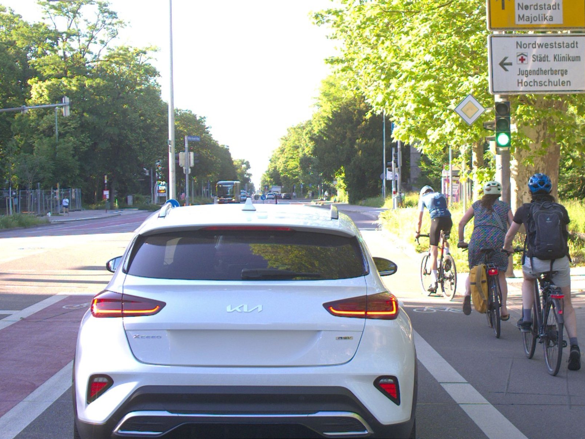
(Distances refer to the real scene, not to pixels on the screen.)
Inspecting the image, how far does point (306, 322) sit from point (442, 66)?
62.3 ft

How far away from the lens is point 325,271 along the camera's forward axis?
245 inches

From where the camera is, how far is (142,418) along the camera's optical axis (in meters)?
6.08

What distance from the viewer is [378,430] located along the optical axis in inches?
240

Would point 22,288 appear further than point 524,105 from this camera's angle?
No

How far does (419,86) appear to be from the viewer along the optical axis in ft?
77.5

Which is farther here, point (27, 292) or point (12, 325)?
point (27, 292)

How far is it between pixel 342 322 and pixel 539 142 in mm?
19630

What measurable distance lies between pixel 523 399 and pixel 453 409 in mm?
845

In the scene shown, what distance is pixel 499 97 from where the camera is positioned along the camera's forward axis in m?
24.0

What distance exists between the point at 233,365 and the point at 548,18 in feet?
56.6

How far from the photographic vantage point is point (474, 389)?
1019 cm

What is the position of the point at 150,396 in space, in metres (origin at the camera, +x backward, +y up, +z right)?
(-6.07, -0.85, -0.69)

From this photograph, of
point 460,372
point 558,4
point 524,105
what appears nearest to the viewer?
point 460,372

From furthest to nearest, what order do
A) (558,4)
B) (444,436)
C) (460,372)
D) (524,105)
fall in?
(524,105) → (558,4) → (460,372) → (444,436)

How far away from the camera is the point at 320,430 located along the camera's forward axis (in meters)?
5.97

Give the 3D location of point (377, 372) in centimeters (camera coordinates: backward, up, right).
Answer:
(-616, -75, 42)

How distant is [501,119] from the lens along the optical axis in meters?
27.0

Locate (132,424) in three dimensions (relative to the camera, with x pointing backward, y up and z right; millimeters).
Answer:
(-6139, -995, -780)

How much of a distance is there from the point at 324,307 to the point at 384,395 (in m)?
0.53

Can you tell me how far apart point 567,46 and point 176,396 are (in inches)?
687

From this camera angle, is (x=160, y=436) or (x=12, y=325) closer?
(x=160, y=436)

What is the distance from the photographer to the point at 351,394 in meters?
6.09
